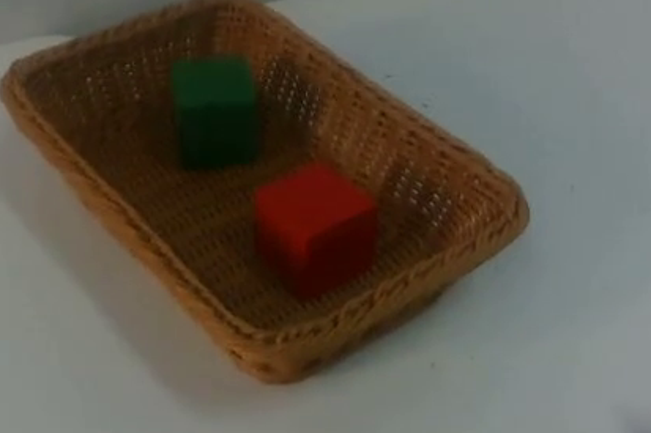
How much is the width of the red cube seen at [316, 221]? 0.071 m
Give me the depth of the red cube seen at [316, 221]. 0.513 m
Does the green cube seen at [212, 87] fit in 0.08 m of space side to side? Answer yes or no. Yes
If you measured straight from the basket seen at [89, 98] to the red cube seen at [316, 221] with a ruler, what would you get? 0.204 m
